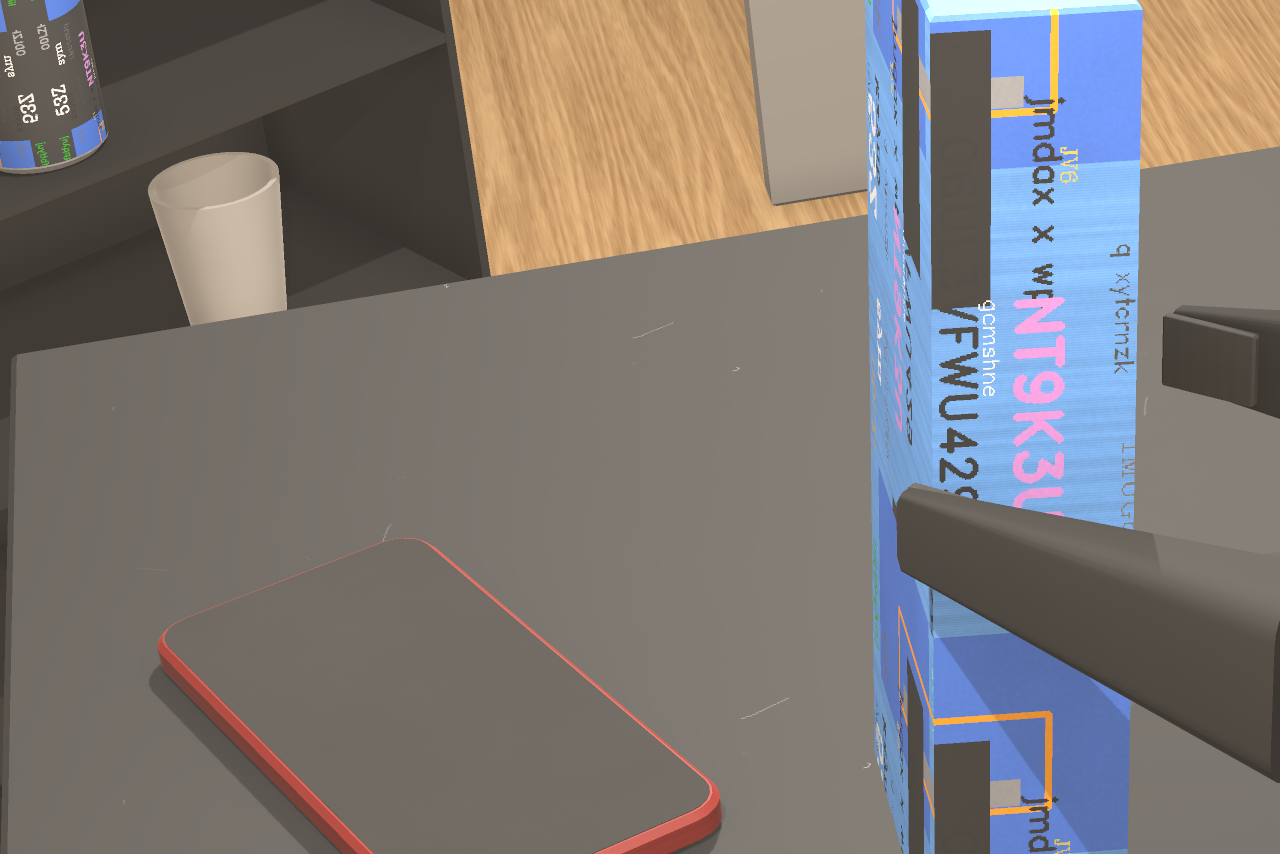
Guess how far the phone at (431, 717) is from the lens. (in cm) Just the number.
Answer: 92.0
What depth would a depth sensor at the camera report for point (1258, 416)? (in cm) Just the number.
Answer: 101.4
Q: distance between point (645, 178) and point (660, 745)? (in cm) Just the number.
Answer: 241.5
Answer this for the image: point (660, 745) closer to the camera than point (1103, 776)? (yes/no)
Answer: no
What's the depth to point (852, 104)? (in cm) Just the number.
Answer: 318.5
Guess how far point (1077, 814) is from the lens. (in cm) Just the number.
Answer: 71.2
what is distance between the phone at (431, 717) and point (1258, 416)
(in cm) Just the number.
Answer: 23.6
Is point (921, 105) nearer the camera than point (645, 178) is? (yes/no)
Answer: yes
